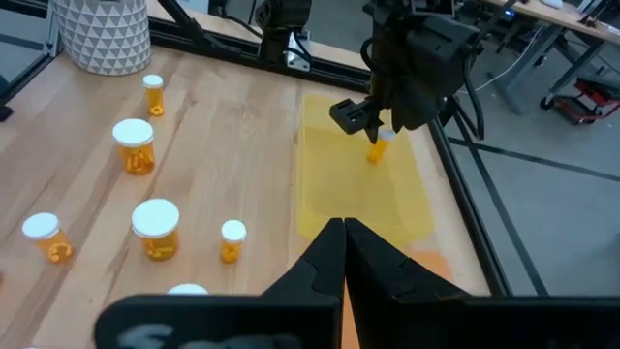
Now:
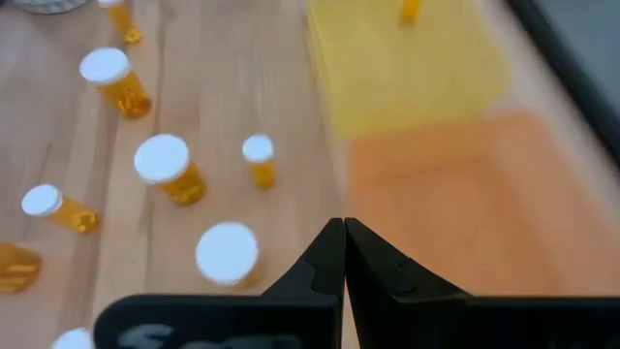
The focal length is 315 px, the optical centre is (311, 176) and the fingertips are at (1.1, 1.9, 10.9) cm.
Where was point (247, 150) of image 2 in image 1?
[225, 230]
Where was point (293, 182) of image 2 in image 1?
[251, 264]
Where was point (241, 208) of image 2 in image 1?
[202, 275]
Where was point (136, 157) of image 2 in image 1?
[135, 210]
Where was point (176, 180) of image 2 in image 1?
[160, 238]
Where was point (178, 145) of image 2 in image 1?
[172, 211]
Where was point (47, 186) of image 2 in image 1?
[51, 215]
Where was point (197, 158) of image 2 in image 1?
[178, 222]
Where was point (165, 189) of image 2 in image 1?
[142, 242]
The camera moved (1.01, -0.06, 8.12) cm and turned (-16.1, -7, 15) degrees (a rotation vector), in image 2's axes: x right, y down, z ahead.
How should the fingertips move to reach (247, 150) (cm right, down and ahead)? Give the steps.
Match in image 1: (225, 230)
Lens distortion: small
Without the rotation = (225, 230) rotated by (16.1, 7, -15) degrees = (271, 156)
Disparity in x = 271 − 247 = 24 px
Pixels from centre = 271 − 311 = -40 px
Depth = (focal length × move right − pixels from centre × move ahead) / disparity = (315 × 1.01 − (-40) × 8.12) / 24 = (318.15 − (-324.8)) / 24 = 642.95 / 24 = 26.8 cm
Right of the camera = (x − centre x) × depth / focal length = (247 − 311) × 26.8 / 315 = -5.4 cm
Down from the camera = (y − centre y) × depth / focal length = (150 − 176) × 26.8 / 315 = -2.2 cm
Offset = (right, down, depth) − fingertips = (-5.4, -2.2, 26.8) − (1.1, 1.9, 10.9) = (-6.5, -4.1, 15.9) cm
Between the fingers? no
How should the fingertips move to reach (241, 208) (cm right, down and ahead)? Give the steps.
Match in image 1: (202, 275)
Lens distortion: small
Without the rotation = (202, 275) rotated by (16.1, 7, -15) degrees = (264, 200)
Disparity in x = 264 − 241 = 23 px
Pixels from centre = 264 − 311 = -47 px
Depth = (focal length × move right − pixels from centre × move ahead) / disparity = (315 × 1.01 − (-47) × 8.12) / 23 = (318.15 − (-381.64)) / 23 = 699.79 / 23 = 30.4 cm
Right of the camera = (x − centre x) × depth / focal length = (241 − 311) × 30.4 / 315 = -6.8 cm
Down from the camera = (y − centre y) × depth / focal length = (208 − 176) × 30.4 / 315 = 3.1 cm
Offset = (right, down, depth) − fingertips = (-6.8, 3.1, 30.4) − (1.1, 1.9, 10.9) = (-7.9, 1.2, 19.5) cm
Between the fingers? no
